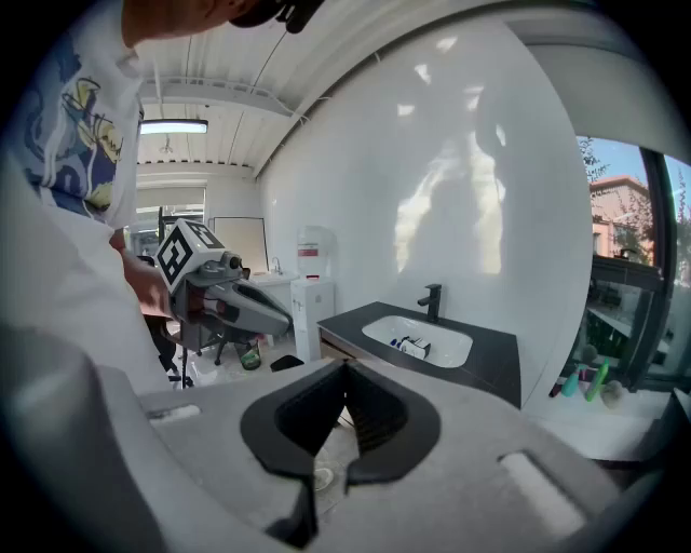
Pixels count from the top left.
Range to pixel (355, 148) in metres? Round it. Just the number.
1.1

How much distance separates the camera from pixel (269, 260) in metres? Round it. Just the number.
3.0

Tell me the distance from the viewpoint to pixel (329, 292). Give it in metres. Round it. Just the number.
1.4

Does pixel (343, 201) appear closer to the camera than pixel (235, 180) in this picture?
Yes.

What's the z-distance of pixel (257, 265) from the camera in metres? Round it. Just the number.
3.0

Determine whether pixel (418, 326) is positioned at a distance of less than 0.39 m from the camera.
No.

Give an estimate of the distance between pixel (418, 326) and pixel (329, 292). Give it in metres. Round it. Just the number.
0.8

